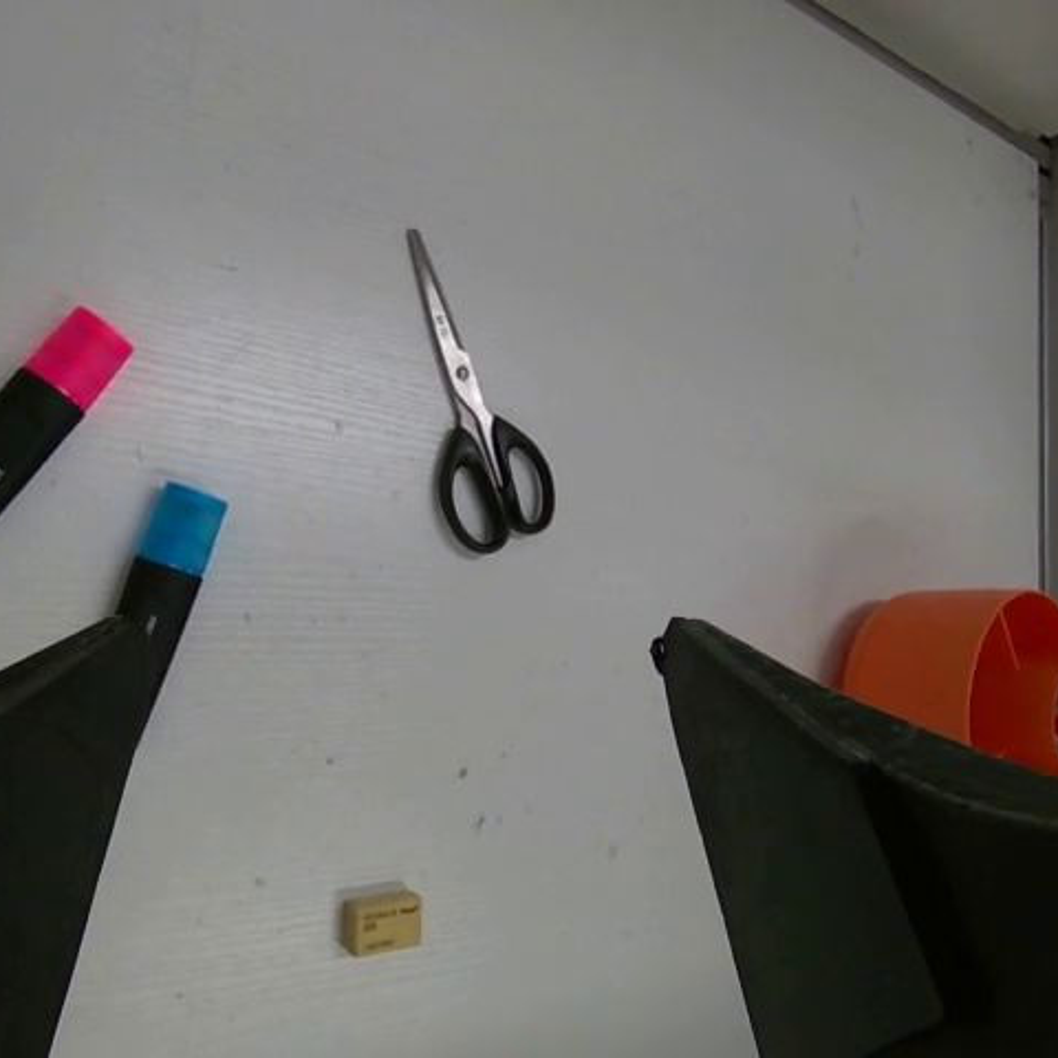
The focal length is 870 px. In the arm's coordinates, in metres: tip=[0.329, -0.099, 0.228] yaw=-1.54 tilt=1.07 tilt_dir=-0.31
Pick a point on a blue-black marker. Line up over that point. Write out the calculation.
Blue-black marker: at (168, 563)
Going straight down, the gripper lands at: (135, 624)
Offset right in the image ≈ 0.009 m
Offset up in the image ≈ 0.024 m
Image right, in the arm's axes = (cos(yaw), sin(yaw)) = (cos(-1.54), sin(-1.54)) = (0.031, -1.000)
Image up, in the arm's axes = (-sin(yaw), cos(yaw)) = (1.000, 0.031)
Move = offset right * image right + offset up * image up = 0.009 * (0.031, -1.000) + 0.024 * (1.000, 0.031) = (0.024, -0.008) m
Goal = tip + move = (0.329, -0.099) + (0.024, -0.008) = (0.353, -0.107) m
Distance to move = sqrt(0.024^2 + (-0.008)^2) = 0.025 m
Already lined up (within 0.02 m)? 0.025 >= 0.02, so no
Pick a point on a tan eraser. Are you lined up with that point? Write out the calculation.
Tan eraser: at (382, 920)
Going straight down, the gripper lands at: (135, 624)
Offset right in the image ≈ 0.105 m
Offset up in the image ≈ -0.129 m
Image right, in the arm's axes = (cos(yaw), sin(yaw)) = (cos(-1.54), sin(-1.54)) = (0.031, -1.000)
Image up, in the arm's axes = (-sin(yaw), cos(yaw)) = (1.000, 0.031)
Move = offset right * image right + offset up * image up = 0.105 * (0.031, -1.000) + (-0.129) * (1.000, 0.031) = (-0.126, -0.109) m
Goal = tip + move = (0.329, -0.099) + (-0.126, -0.109) = (0.203, -0.208) m
Distance to move = sqrt((-0.126)^2 + (-0.109)^2) = 0.167 m
Lined up (within 0.02 m)? 0.167 >= 0.02, so no
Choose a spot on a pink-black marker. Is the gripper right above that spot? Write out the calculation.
Pink-black marker: at (16, 437)
Going straight down, the gripper lands at: (135, 624)
Offset right in the image ≈ -0.046 m
Offset up in the image ≈ 0.066 m
Image right, in the arm's axes = (cos(yaw), sin(yaw)) = (cos(-1.54), sin(-1.54)) = (0.031, -1.000)
Image up, in the arm's axes = (-sin(yaw), cos(yaw)) = (1.000, 0.031)
Move = offset right * image right + offset up * image up = -0.046 * (0.031, -1.000) + 0.066 * (1.000, 0.031) = (0.065, 0.048) m
Goal = tip + move = (0.329, -0.099) + (0.065, 0.048) = (0.394, -0.051) m
Distance to move = sqrt(0.065^2 + 0.048^2) = 0.081 m
Lined up (within 0.02 m)? 0.081 >= 0.02, so no
